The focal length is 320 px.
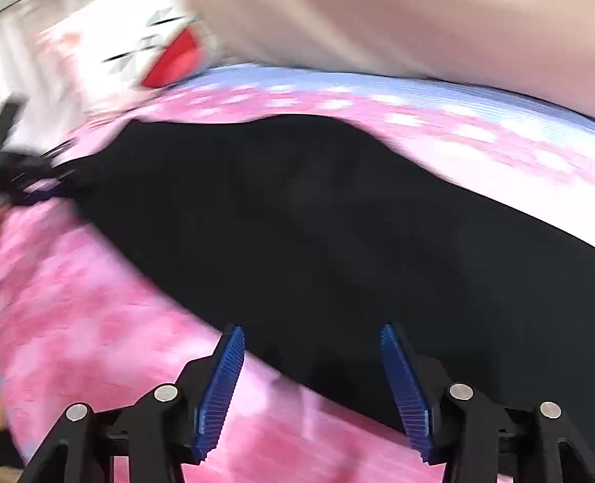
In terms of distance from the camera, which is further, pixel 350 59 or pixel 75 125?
pixel 75 125

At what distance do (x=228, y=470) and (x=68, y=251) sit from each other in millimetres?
275

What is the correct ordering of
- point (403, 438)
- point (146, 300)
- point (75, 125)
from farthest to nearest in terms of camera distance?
point (75, 125)
point (146, 300)
point (403, 438)

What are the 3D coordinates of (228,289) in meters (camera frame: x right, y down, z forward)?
(-0.046, 0.031, 0.209)

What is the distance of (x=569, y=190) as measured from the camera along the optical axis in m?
0.233

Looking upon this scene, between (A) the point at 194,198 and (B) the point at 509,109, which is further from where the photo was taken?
(B) the point at 509,109

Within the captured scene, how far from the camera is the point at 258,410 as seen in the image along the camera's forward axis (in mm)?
150

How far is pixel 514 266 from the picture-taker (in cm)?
17.7

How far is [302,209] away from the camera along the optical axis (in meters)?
0.247

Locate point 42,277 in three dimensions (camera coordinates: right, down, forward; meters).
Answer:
(-0.266, 0.034, 0.252)

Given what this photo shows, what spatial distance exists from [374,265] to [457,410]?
140 millimetres

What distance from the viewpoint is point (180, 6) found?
0.541m

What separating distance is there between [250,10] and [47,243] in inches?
20.79

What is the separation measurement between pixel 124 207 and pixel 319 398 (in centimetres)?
26.9

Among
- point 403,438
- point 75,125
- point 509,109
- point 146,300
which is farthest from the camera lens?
point 75,125

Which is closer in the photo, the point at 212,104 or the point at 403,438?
the point at 403,438

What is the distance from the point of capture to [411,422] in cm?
7.3

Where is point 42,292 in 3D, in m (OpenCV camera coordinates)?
(-0.251, 0.047, 0.236)

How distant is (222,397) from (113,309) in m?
0.174

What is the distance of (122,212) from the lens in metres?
0.294

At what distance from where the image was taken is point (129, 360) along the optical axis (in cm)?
17.8

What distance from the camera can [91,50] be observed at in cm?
49.5

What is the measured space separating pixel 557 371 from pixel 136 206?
0.369 meters
